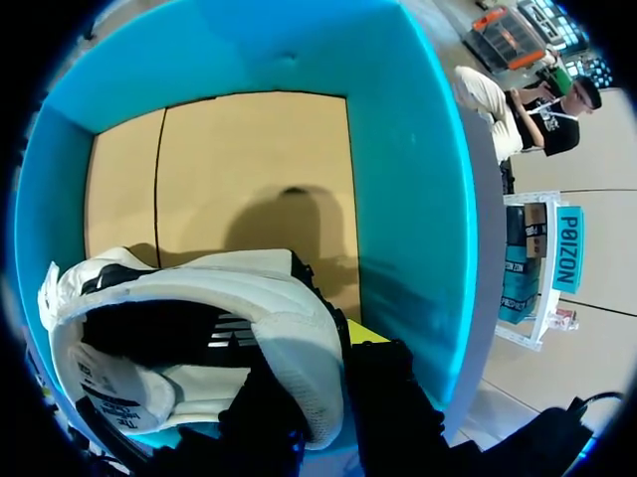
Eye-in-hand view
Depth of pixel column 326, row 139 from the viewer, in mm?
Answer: 196
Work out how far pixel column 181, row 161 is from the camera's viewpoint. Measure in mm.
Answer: 159
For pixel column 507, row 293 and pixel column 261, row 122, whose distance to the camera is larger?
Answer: pixel column 507, row 293
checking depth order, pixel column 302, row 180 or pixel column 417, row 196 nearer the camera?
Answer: pixel column 417, row 196
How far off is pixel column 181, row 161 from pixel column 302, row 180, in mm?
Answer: 130
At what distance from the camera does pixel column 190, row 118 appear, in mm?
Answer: 155
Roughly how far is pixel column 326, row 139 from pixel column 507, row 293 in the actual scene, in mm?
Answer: 1294
